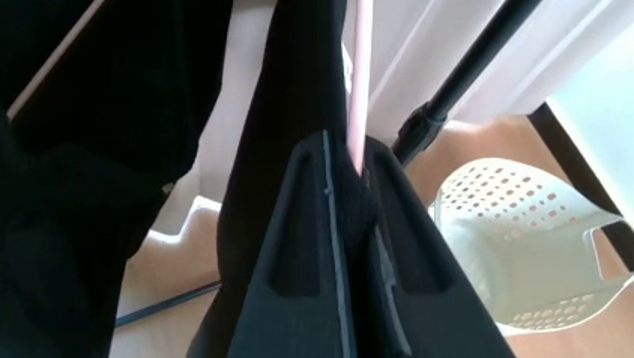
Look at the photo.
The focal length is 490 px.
Camera-to-spot at (543, 66) range? Use m. A rough figure will do. Answer in JSON.

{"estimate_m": 1.3}

the spot at (568, 30) vs the spot at (513, 109), which is further away
Answer in JSON.

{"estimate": "spot at (513, 109)"}

camera to the spot at (434, 161) distance pls
Use m. A rough figure will do. Answer in JSON.

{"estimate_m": 1.4}

Please tell me the depth of the spot at (65, 211) as seen from the camera. Use m. A rough figure will do. Answer in JSON.

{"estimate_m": 0.2}

Q: distance between the spot at (434, 161) and the spot at (538, 148)? Use m. A rough figure will do. Answer in JSON.

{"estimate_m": 0.4}

